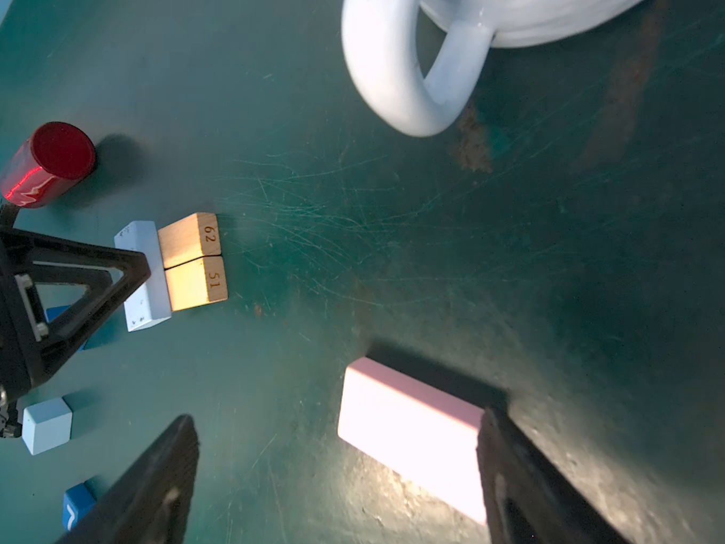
### If this scene were split into depth-ordered layers for compositing, would the layer for the light-blue block @ (44, 418) sit below the layer for the pale bare-wood rectangular block @ (191, 239)?
yes

### To bring the light-blue block @ (44, 418) toward the pink block @ (405, 422), should the gripper drag it leftward in the image?
no

### Using clock directions with 12 straight ahead, is the pale bare-wood rectangular block @ (191, 239) nearer 9 o'clock or 3 o'clock for someone in front of the camera facing it?
3 o'clock

### Suppose the pink block @ (405, 422) and the pale bare-wood rectangular block @ (191, 239) switched positions. On which side of the pale bare-wood rectangular block @ (191, 239) would the pink block @ (405, 422) then be, right or left?
left

### If a sensor reports each object's distance from the lens in meters, which reading would be higher, the pale bare-wood rectangular block @ (191, 239) or the light-blue block @ (44, 418)?
the light-blue block

